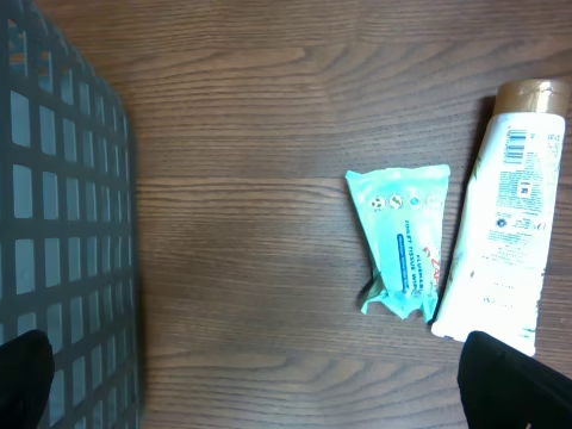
Which of the two, the surface at 490,125 or the surface at 1,256, is further from the camera? Tell me briefly. The farther one is the surface at 490,125.
Next, the distance between the surface at 116,104 and the surface at 173,212. Roughly is fine. Tell me briefly. approx 11 cm
The surface at 23,359 further away than the surface at 116,104? nope
Is the surface at 144,390 in excess of 78 cm from the lens? nope
For this image, determine the depth of the surface at 173,212. Roughly is fine. Tell me briefly. It's 36 cm away.
